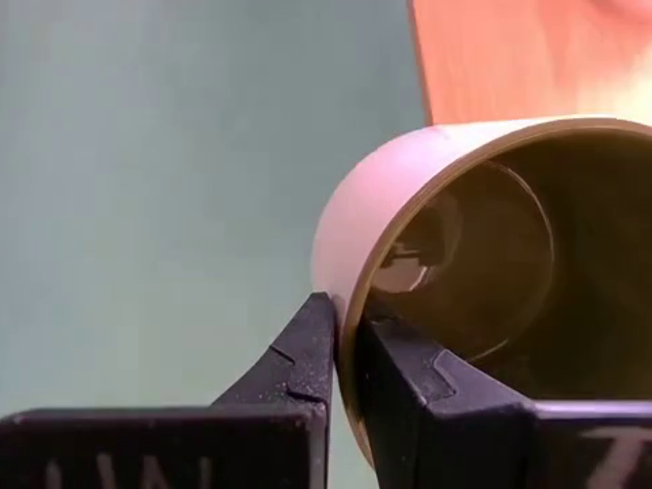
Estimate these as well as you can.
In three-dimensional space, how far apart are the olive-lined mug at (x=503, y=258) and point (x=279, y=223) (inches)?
10.1

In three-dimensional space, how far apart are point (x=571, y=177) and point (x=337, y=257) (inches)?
2.9

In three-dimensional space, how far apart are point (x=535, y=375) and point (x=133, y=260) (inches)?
12.7

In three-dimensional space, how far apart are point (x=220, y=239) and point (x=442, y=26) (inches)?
9.1

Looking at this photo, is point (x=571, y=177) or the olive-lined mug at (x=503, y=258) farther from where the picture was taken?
olive-lined mug at (x=503, y=258)

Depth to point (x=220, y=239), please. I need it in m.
0.376

